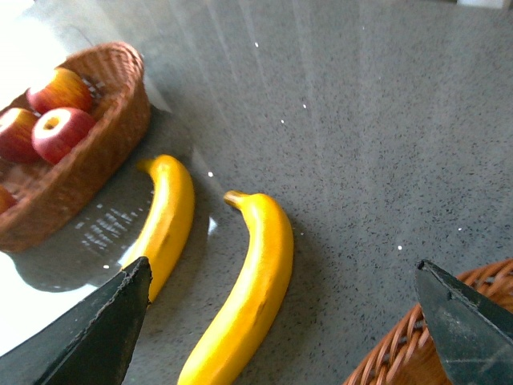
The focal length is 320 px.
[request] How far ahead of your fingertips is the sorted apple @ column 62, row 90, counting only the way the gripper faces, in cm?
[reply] About 35.5 cm, forward only.
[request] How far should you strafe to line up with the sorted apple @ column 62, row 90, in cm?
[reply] 26.5 cm to the left to line up with the sorted apple @ column 62, row 90.
